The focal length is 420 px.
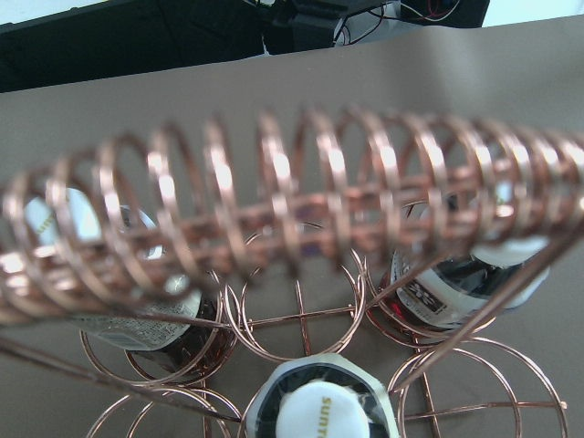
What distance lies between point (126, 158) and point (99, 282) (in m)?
0.360

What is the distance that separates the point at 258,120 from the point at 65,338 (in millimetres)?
271

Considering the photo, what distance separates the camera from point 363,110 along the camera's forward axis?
434 mm

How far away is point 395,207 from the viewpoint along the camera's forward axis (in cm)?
10.5

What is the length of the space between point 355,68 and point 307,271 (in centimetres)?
23.0

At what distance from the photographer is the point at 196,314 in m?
0.253

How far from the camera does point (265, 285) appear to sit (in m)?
0.372

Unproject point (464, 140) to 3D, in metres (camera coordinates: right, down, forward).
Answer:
(0.049, -0.023, 0.120)

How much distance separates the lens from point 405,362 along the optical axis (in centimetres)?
33.9

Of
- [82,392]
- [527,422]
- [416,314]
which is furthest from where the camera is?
[82,392]

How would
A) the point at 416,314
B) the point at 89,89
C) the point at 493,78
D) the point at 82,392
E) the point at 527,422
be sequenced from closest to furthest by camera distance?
the point at 416,314
the point at 527,422
the point at 82,392
the point at 493,78
the point at 89,89

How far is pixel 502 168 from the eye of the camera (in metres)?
0.123

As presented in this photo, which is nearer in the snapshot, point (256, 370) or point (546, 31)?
point (256, 370)

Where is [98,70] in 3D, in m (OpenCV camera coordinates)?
(-0.239, -0.185, 0.521)

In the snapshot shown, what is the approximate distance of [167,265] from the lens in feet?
0.333

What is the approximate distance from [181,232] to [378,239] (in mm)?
48

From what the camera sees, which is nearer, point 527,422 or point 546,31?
point 527,422

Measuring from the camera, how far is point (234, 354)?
0.351 m

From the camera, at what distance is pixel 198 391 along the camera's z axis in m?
0.333

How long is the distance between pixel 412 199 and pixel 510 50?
0.427 m

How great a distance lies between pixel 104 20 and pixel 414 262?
1.411 feet

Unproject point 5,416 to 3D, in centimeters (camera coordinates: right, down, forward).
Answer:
(-23.5, 15.9, 34.4)

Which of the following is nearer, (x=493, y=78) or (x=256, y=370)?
(x=256, y=370)
